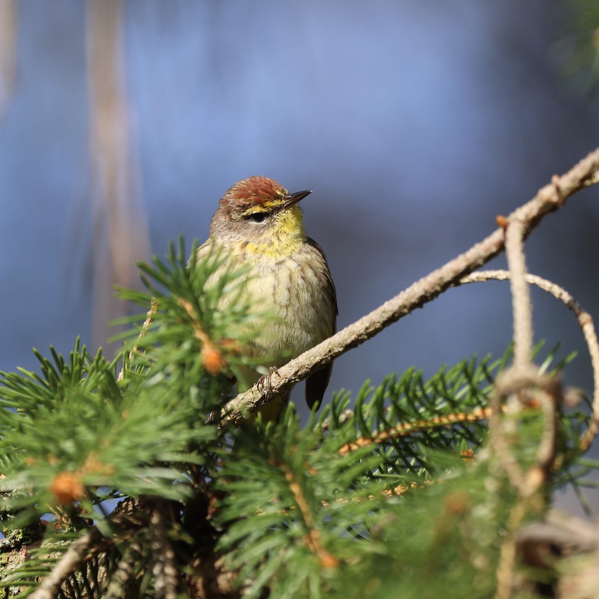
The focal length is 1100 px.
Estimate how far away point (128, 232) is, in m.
0.339
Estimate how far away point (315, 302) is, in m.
0.430
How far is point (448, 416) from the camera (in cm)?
26.5
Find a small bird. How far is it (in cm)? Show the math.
Location: (275, 277)
Edges: (249, 179), (311, 407)
Size in the image = √((311 − 249)² + (407 − 179)²) = 236 px
Real size ≈ 9.5 cm
Distance from the camera = focal length × real size ÷ size in the image = 1100 × 9.5 ÷ 236 = 44.3 cm
